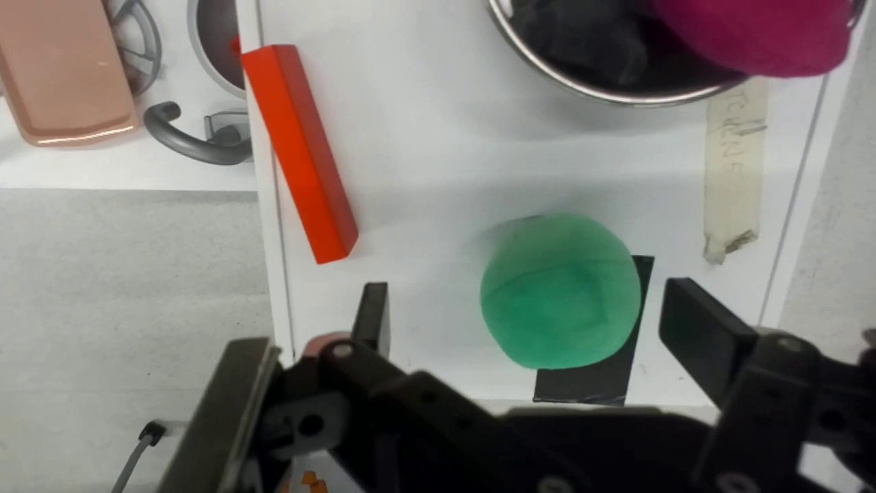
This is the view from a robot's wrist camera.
Prompt: width of the toy?
A: 0.040 meters
B: 0.065 meters
C: 0.103 meters
D: 0.165 meters
Response: B: 0.065 meters

Prompt: From the red-orange block near column 300, row 153, how far is the toy near column 560, row 329?
A: 0.086 meters
B: 0.177 meters
C: 0.124 meters
Response: C: 0.124 meters

